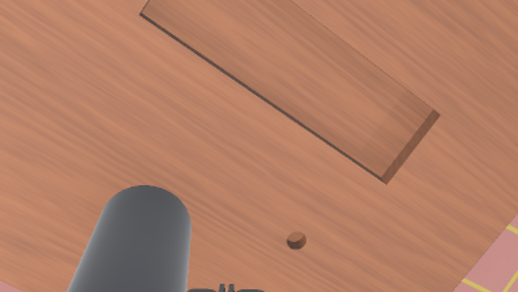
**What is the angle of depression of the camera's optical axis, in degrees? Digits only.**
73

